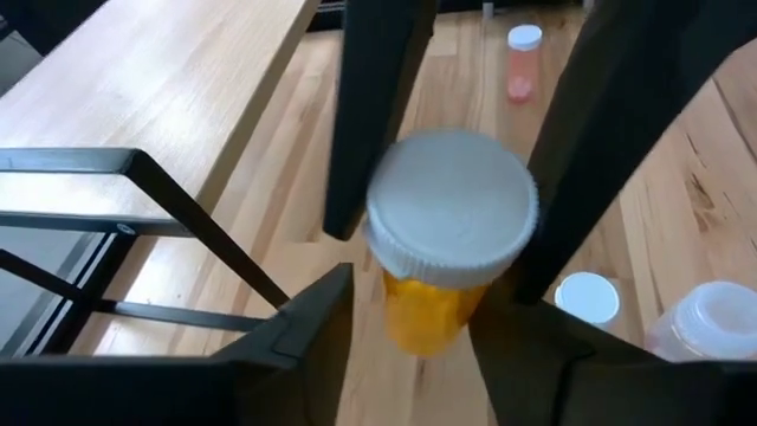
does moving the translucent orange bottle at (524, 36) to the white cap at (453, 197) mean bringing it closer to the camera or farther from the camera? Closer.
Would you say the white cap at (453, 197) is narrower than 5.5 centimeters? Yes.
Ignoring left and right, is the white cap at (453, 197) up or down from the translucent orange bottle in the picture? Down.
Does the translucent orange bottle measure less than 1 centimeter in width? No.
